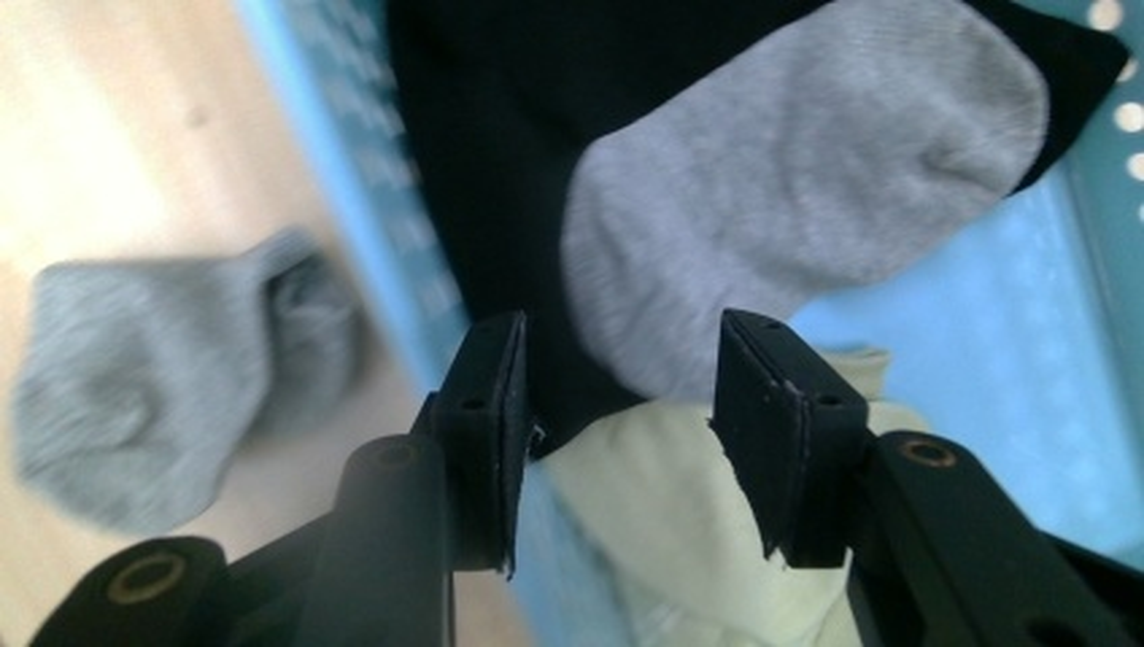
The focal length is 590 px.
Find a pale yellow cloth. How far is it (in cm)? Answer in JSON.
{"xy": [648, 491], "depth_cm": 19.2}
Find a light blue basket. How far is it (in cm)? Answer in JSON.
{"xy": [1007, 322], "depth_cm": 19.8}
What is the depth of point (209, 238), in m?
0.190
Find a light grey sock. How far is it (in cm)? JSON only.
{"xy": [856, 138], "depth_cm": 15.8}
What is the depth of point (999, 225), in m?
0.193
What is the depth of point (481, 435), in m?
0.072
